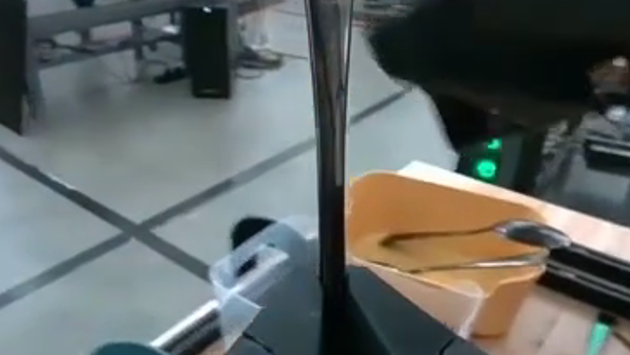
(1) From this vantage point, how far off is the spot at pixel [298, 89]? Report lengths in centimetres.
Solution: 384.0
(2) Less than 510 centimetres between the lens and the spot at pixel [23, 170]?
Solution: yes
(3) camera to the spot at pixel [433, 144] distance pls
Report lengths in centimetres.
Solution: 312.0
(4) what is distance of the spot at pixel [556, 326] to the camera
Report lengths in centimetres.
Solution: 54.5
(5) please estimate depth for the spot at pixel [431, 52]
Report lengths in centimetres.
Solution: 12.6
